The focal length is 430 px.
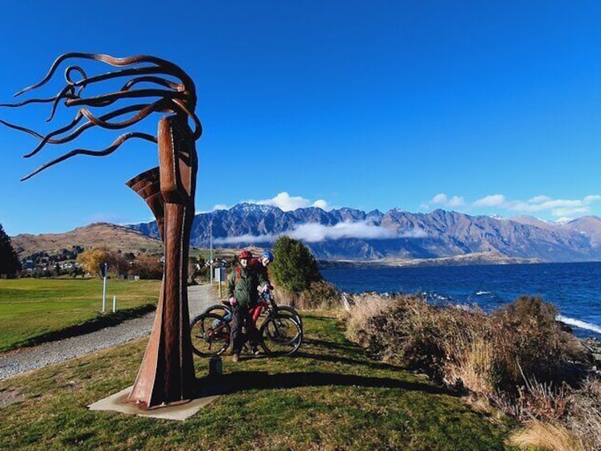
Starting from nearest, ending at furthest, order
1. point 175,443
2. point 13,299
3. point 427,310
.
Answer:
point 175,443 → point 427,310 → point 13,299

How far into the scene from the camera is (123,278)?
205 ft

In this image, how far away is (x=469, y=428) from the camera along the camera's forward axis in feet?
19.6

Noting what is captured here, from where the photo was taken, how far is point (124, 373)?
871 centimetres

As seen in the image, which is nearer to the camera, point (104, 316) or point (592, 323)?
point (104, 316)

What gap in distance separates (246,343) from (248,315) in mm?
1255

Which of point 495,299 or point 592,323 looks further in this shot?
point 495,299

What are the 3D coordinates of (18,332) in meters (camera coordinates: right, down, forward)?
(-10.10, 3.84, 15.61)

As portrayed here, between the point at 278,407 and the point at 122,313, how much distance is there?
56.3 feet

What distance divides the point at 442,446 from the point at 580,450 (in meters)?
1.58

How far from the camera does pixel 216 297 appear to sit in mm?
29193

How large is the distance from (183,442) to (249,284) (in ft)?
13.2

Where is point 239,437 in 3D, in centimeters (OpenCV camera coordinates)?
(-75, 259, 524)

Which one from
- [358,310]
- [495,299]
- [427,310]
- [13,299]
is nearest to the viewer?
[427,310]

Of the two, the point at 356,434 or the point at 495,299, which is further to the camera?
the point at 495,299

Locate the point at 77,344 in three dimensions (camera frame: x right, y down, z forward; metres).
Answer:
(-7.30, 3.90, 14.19)

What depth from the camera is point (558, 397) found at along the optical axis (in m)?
7.48

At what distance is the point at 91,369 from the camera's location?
31.0ft

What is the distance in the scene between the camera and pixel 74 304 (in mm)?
24207

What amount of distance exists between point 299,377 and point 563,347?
8441 mm

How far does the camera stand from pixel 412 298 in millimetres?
13479

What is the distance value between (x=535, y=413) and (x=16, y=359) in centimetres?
1311

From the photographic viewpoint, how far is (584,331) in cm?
2745
